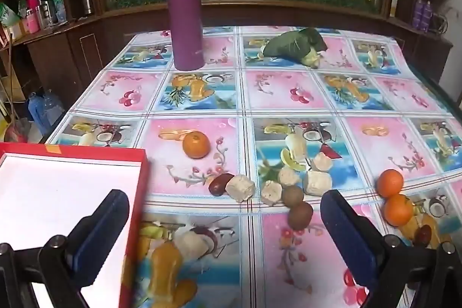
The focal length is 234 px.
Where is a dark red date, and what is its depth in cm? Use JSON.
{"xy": [218, 184], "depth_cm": 23.1}
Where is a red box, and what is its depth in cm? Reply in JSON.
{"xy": [38, 209], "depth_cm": 19.3}
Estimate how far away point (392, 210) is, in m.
0.180
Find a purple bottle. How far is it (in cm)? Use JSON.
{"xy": [185, 16], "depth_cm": 38.8}
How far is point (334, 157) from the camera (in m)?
0.269
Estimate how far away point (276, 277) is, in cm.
16.5
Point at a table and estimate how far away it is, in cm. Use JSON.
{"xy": [303, 95], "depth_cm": 37.6}
